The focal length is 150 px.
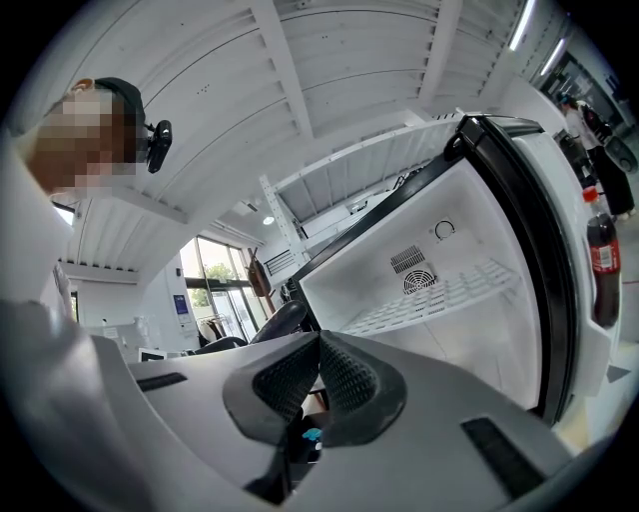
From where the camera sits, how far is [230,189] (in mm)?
1606

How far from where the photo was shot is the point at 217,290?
409.2cm

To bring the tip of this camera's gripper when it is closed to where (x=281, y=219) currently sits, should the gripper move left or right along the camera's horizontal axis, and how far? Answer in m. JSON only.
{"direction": "left", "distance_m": 0.211}

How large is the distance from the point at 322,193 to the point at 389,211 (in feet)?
3.43

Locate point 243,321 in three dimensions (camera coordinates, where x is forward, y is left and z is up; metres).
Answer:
(4.530, 2.601, -2.162)

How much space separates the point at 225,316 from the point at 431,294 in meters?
4.99

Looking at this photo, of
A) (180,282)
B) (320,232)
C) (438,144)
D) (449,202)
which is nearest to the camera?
(449,202)

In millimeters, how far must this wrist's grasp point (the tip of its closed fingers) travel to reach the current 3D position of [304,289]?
255

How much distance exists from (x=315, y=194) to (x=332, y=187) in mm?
158

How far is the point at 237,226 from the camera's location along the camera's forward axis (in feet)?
16.88

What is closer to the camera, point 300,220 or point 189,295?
point 300,220

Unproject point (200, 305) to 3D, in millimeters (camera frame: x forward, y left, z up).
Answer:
(3225, 3136, -1259)

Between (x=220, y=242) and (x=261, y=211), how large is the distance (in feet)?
6.64

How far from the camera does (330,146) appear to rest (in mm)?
1572

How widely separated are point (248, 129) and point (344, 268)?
1718 millimetres

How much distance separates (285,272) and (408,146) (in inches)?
227.76

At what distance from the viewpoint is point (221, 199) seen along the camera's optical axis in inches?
63.92

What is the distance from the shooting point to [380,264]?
1.396 ft

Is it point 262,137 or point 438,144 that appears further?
point 262,137

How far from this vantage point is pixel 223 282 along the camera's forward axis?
4.48 meters

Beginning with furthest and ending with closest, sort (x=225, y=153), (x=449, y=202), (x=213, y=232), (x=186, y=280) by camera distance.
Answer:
(x=213, y=232), (x=186, y=280), (x=225, y=153), (x=449, y=202)

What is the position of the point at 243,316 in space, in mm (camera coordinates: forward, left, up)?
(4664, 2659, -2038)

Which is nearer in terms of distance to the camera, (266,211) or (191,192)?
(191,192)

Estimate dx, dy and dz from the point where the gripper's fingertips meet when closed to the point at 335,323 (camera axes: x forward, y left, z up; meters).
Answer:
(0.251, -0.046, -0.112)

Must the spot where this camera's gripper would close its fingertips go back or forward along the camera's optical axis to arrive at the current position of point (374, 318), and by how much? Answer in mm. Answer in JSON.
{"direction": "forward", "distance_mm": 210}

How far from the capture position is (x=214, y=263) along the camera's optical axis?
14.521ft

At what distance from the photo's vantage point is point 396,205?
0.621 feet
